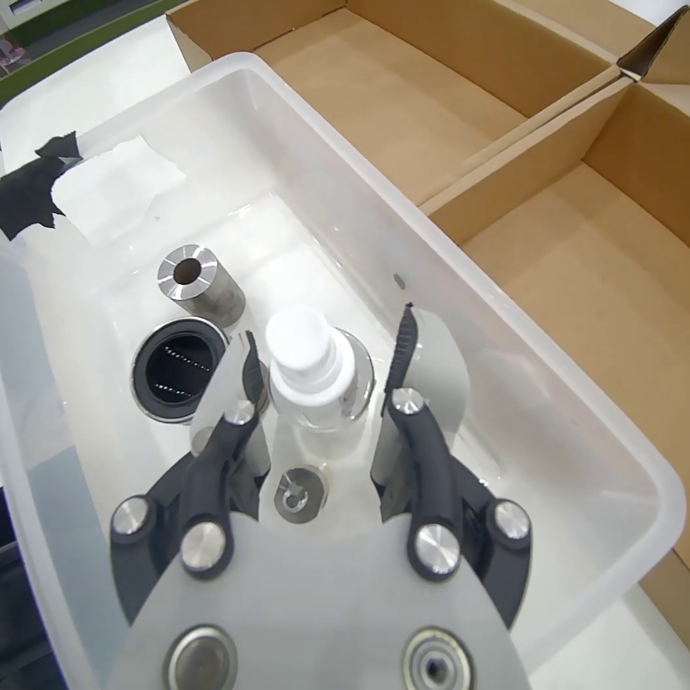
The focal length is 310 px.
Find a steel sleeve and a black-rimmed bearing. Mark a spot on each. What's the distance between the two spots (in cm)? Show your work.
Steel sleeve: at (197, 282), depth: about 18.1 cm
Black-rimmed bearing: at (179, 375), depth: about 16.6 cm
Offset across the image: about 5.2 cm
Depth offset = 18.1 - 16.6 = 1.5 cm
Straight-line distance = sqrt(offset across the image^2 + depth offset^2) = sqrt(5.2^2 + 1.5^2) = 5.4 cm
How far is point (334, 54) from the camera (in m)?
0.31
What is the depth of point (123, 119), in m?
0.17
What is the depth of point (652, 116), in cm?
18.6
